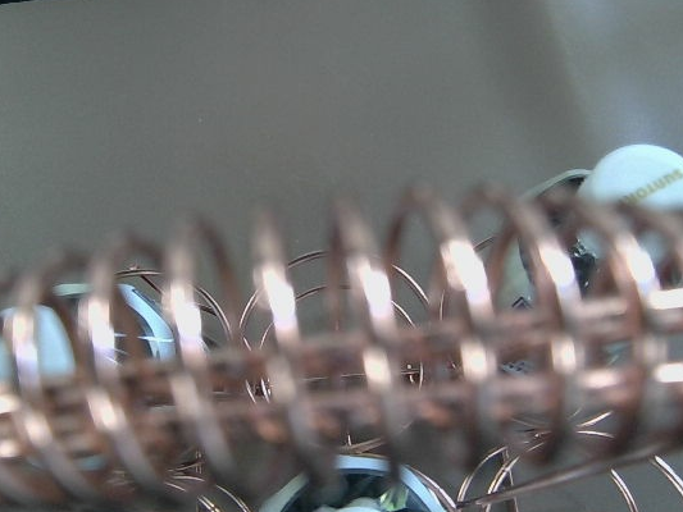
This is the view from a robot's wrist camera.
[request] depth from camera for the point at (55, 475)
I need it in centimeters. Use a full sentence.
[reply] The z-distance from the camera to the point at (55, 475) is 14.6 centimeters.
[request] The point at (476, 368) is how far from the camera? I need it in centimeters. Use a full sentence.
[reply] The point at (476, 368) has a depth from the camera of 14.1 centimeters.
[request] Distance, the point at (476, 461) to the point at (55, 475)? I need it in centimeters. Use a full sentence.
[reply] The segment joining the point at (476, 461) and the point at (55, 475) has a length of 25.2 centimeters.
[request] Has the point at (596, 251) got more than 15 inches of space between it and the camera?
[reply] No.
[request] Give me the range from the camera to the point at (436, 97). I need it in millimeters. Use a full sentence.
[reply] From the viewpoint of this photo, the point at (436, 97) is 423 millimeters away.
